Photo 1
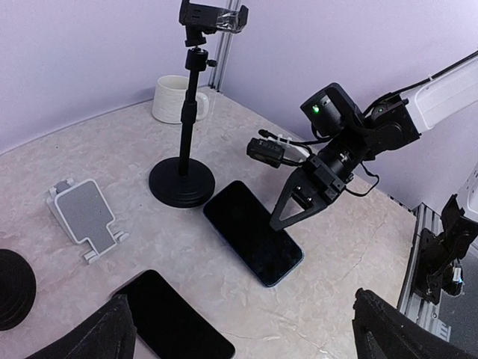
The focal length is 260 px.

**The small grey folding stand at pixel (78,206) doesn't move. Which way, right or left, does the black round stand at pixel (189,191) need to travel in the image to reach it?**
Left

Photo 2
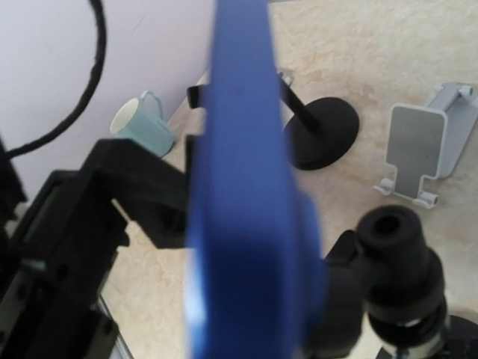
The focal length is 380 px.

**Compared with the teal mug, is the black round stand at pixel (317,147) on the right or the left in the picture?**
Right

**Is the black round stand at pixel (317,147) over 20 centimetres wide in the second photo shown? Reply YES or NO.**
NO

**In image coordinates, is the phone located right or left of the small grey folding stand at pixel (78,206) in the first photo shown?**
Right

